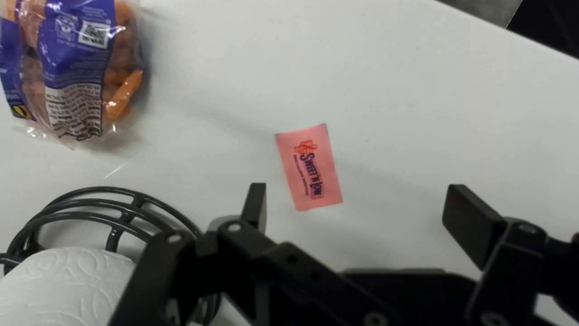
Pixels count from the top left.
In this image, is the pink packet narrower than 2cm? Reply YES or NO.
Answer:
NO.
how long is the pink packet actually, not in the image
No need to be exact.
Answer:
6cm.
Camera distance of the pink packet? No need to be exact.
Answer:
24cm.
Straight-line distance, the pink packet at (304, 147) to the white paper roll at (61, 290)? No need to be exact.
Answer:
18cm.
